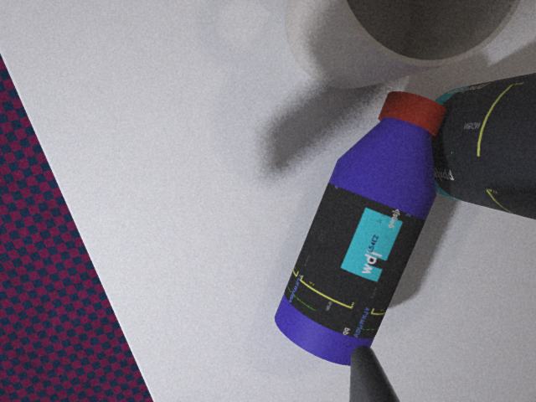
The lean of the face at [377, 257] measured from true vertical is 87 deg.
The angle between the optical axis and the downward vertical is 13 deg.
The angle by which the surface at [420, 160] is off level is 28 deg.
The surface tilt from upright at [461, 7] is 1 deg.
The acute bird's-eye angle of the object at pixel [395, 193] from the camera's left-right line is 69 deg.
